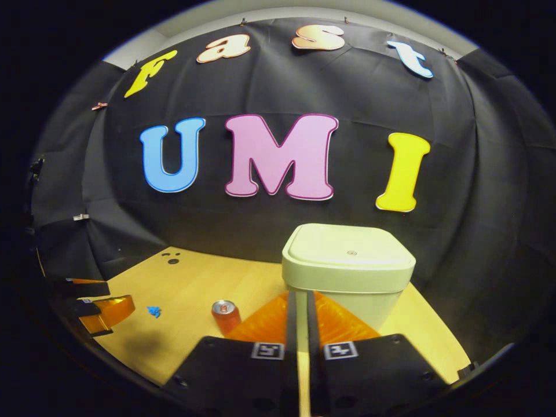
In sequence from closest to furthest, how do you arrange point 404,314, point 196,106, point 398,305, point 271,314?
point 271,314, point 404,314, point 398,305, point 196,106

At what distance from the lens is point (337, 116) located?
488mm

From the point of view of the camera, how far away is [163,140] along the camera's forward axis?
0.532m

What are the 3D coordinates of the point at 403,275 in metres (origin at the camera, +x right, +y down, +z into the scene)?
(0.165, 0.102, 0.193)

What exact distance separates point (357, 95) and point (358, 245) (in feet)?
1.714

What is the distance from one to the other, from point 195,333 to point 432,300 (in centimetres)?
96.2

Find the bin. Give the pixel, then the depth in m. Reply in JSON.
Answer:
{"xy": [349, 272], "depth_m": 0.210}

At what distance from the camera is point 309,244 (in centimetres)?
28.7

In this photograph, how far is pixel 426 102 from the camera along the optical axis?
15.63 inches

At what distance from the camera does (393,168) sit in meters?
0.507

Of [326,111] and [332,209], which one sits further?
[332,209]

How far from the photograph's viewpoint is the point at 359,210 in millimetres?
584

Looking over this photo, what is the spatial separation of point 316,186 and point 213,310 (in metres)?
0.486

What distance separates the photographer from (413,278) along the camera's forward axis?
62.8 centimetres

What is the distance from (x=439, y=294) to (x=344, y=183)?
2.416 feet

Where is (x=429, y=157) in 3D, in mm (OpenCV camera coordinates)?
(516, -209, 466)

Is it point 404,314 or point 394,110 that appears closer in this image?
point 404,314

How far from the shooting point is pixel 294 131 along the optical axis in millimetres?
523
